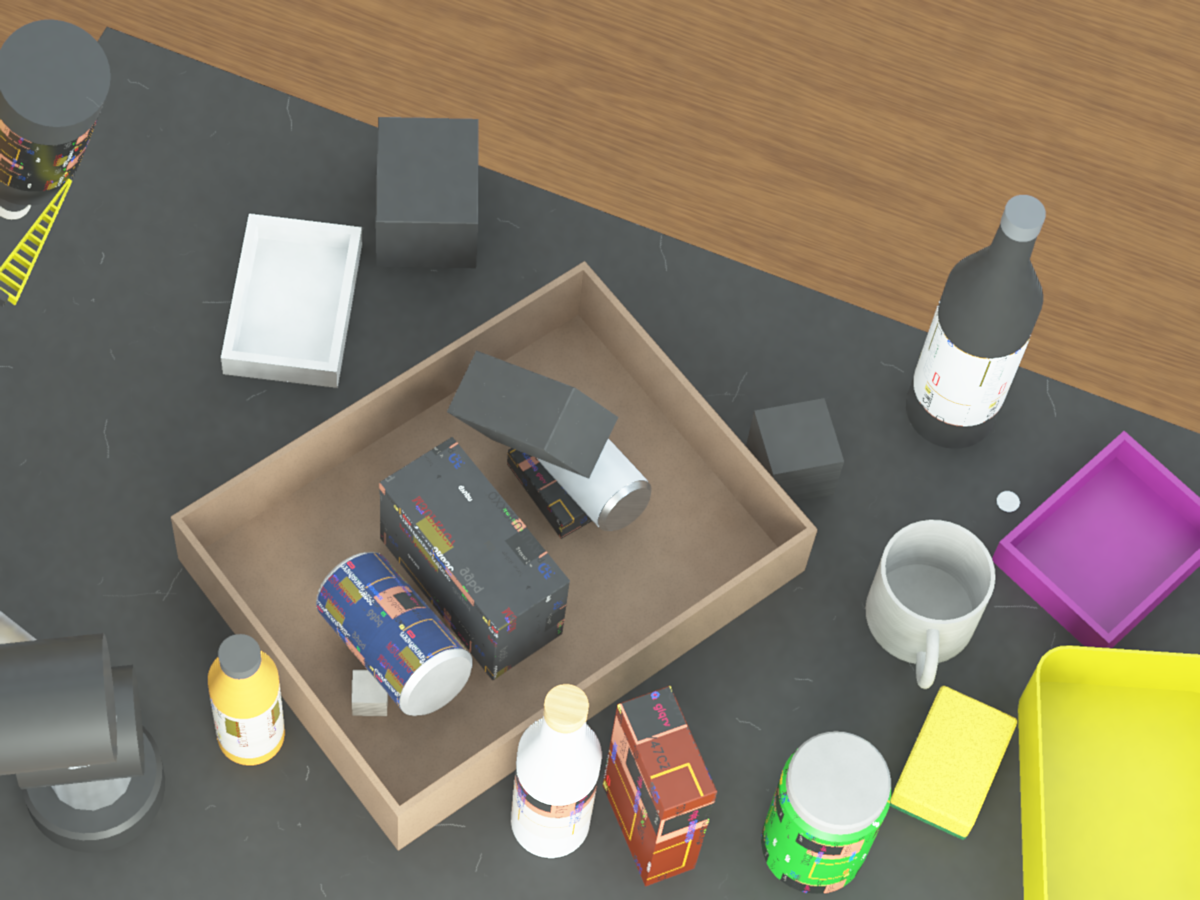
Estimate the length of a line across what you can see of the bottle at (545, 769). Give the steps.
Real size ≈ 5.8 cm
Opposite edges: (516, 765), (597, 776)
Size in the image = √((597 − 516)² + (776 − 765)²) = 82 px
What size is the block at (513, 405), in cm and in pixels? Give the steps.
Real size ≈ 12.3 cm
Opposite edges: (460, 384), (605, 442)
Size in the image = √((605 − 460)² + (442 − 384)²) = 156 px
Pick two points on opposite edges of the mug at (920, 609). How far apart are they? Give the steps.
Real size ≈ 11.5 cm
Opposite edges: (898, 657), (959, 526)
Size in the image = √((959 − 898)² + (657 − 526)²) = 145 px
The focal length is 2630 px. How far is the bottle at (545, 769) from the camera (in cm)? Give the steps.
Distance from the camera = focal length × real size / size in the image = 2630 × 5.8 / 82 = 186.0 cm
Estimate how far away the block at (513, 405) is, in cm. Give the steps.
Distance from the camera = focal length × real size / size in the image = 2630 × 12.3 / 156 = 207.4 cm
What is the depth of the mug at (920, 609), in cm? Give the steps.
Distance from the camera = focal length × real size / size in the image = 2630 × 11.5 / 145 = 208.6 cm
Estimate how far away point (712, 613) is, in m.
2.044
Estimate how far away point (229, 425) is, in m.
2.147
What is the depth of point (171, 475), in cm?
212.3
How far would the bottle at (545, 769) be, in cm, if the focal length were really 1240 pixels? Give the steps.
Distance from the camera = focal length × real size / size in the image = 1240 × 5.8 / 82 = 87.7 cm
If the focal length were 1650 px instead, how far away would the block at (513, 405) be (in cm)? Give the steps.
Distance from the camera = focal length × real size / size in the image = 1650 × 12.3 / 156 = 130.1 cm
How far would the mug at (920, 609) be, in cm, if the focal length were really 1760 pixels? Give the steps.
Distance from the camera = focal length × real size / size in the image = 1760 × 11.5 / 145 = 139.6 cm
